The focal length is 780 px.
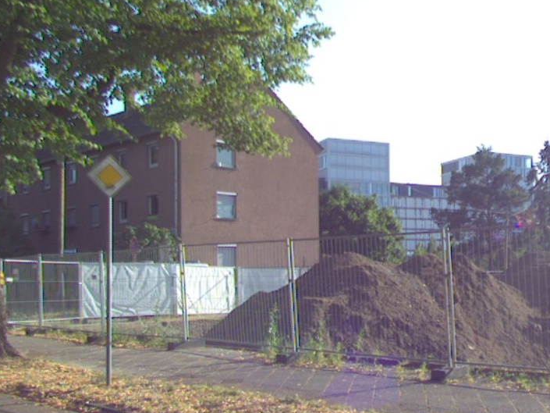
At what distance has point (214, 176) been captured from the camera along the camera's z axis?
43559mm

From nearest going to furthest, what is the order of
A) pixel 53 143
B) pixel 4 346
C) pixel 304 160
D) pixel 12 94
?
1. pixel 12 94
2. pixel 4 346
3. pixel 53 143
4. pixel 304 160

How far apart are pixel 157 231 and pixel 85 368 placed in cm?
2750

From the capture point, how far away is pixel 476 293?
22.6 meters

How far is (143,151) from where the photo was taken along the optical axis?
149 ft

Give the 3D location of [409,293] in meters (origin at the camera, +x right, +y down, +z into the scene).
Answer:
(3.84, 2.41, 21.95)

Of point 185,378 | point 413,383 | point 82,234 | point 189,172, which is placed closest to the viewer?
point 413,383

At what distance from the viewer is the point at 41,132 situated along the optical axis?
51.0 feet

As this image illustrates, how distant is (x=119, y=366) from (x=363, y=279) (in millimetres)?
10117

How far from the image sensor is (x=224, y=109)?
16715mm

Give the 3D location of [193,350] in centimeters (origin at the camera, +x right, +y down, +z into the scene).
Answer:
(-152, 270, 1550)

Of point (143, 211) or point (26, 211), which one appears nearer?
point (143, 211)

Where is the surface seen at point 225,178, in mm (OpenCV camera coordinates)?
(-2504, -1436, 43875)

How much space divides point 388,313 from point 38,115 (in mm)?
10365

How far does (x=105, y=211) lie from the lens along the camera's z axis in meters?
48.5

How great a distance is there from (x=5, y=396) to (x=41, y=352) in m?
5.79

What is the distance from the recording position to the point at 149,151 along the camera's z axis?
4527cm

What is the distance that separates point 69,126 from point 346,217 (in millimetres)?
56314

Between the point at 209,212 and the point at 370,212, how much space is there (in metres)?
33.2

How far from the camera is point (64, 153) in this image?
15.9 meters

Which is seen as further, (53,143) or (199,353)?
(53,143)

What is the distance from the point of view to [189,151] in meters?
42.7

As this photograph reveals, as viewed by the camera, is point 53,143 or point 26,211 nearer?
point 53,143
